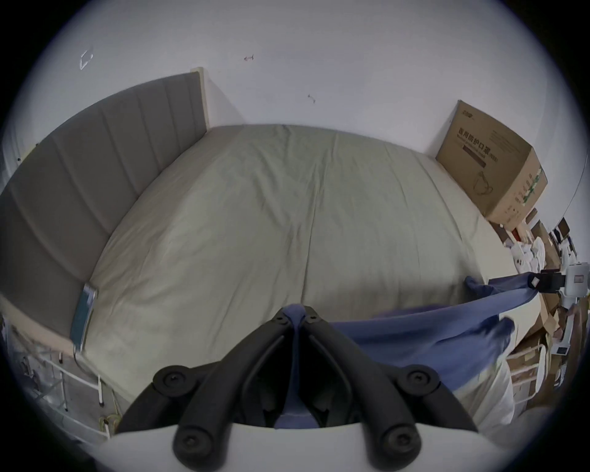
1. Which has the larger distance to the camera, the spot at pixel (408, 194) or the spot at pixel (409, 105)? Answer in a sentence.
The spot at pixel (409, 105) is deeper.
2. How much extra distance from the camera does the spot at pixel (220, 106) have compared with the spot at pixel (237, 143)? Answer in a sentence.
It's 109 mm farther away.
3. closer to camera: the spot at pixel (308, 275) or the spot at pixel (264, 164)? Answer in a sentence.
The spot at pixel (308, 275) is the nearer one.
4. Based on this photo, what's the distance between the spot at pixel (308, 275) and the spot at pixel (237, 143)? Tell me briefly.
Straight line: 614 mm.
5. Range to the spot at pixel (288, 121)? Answer in a sentence.
It's about 831 mm away.
